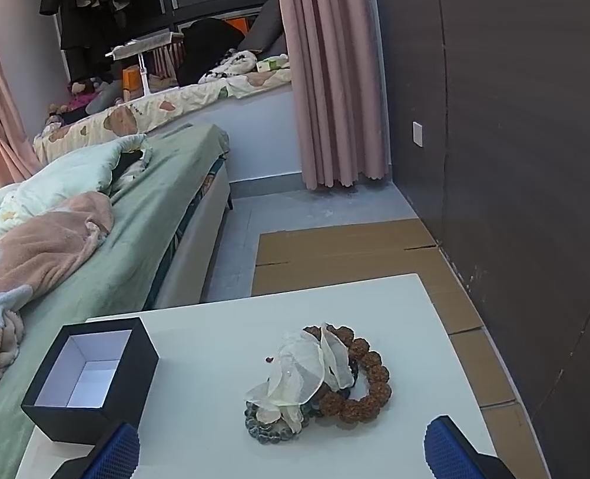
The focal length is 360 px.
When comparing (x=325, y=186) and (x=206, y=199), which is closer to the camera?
(x=206, y=199)

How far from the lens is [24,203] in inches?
32.92

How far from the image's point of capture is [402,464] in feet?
0.73

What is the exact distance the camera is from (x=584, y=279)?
1.607ft

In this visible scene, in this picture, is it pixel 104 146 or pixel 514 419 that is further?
pixel 104 146

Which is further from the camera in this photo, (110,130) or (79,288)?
(110,130)

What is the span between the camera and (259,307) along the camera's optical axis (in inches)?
16.33

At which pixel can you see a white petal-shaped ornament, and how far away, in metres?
(305, 372), 0.261 metres

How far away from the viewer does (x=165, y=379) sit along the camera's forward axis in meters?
0.33

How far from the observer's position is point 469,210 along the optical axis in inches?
39.05

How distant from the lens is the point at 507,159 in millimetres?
741

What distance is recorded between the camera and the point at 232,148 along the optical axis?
6.011 ft

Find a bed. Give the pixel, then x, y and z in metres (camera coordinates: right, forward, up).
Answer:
[116, 260], at (-0.327, 0.612, -0.028)

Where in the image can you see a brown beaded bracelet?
(376, 384)

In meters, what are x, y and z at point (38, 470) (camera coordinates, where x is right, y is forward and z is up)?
(-0.254, 0.231, -0.210)

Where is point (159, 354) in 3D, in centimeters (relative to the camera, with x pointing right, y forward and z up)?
(-15.0, 36.5, -12.3)

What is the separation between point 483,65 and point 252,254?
106.6 centimetres

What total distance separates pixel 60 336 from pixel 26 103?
2.25m

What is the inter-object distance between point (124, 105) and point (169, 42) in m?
0.42

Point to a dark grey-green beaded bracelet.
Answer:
(267,431)

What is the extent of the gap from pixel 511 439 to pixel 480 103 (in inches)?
32.31

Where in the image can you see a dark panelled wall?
(576, 149)
